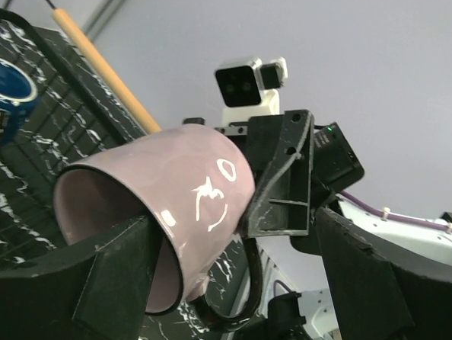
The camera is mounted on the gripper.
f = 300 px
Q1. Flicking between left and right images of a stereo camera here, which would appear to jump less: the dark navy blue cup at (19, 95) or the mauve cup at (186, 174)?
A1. The dark navy blue cup

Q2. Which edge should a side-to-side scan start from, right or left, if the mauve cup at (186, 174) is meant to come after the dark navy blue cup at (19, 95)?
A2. Left

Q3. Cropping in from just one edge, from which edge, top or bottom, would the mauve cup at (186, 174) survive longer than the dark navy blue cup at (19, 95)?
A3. Top

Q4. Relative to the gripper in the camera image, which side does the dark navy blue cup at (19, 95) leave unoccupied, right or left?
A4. Right

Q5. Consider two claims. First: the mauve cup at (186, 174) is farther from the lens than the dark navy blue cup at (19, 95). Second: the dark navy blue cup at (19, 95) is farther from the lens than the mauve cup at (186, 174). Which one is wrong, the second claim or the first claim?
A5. The first claim

